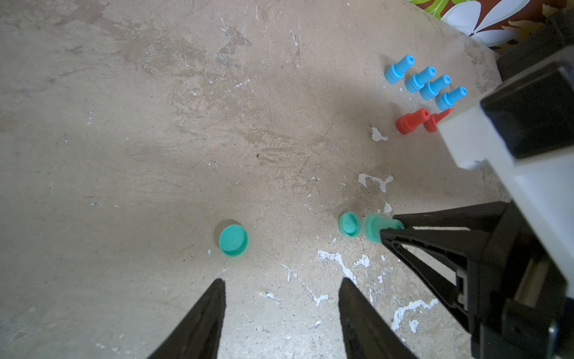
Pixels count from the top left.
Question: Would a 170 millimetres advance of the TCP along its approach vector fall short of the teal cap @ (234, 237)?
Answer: no

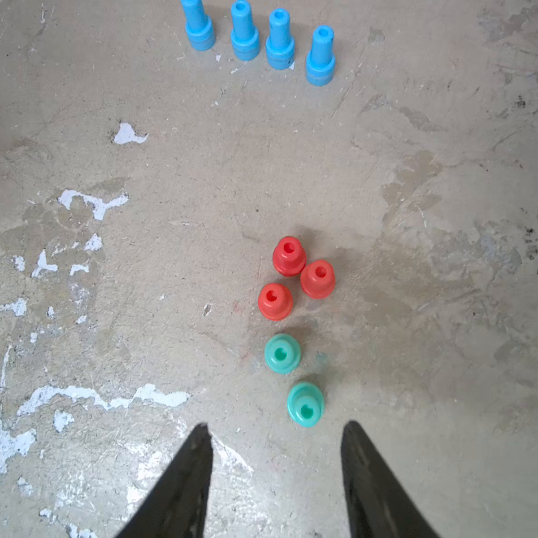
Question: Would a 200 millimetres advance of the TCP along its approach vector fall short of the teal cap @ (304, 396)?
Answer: no

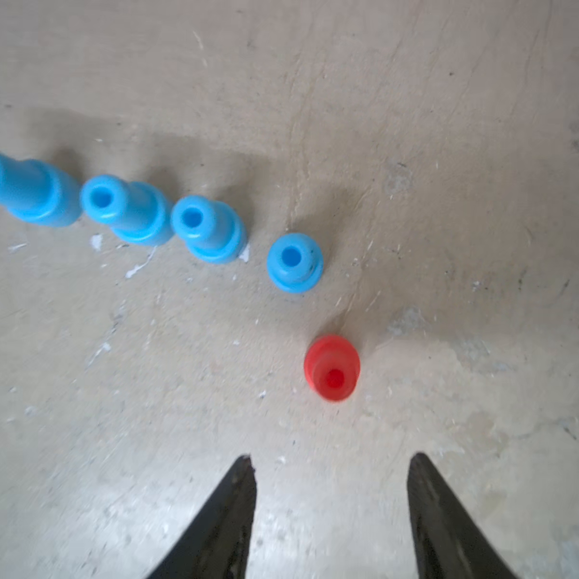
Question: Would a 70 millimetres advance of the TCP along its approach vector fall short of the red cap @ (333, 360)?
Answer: no

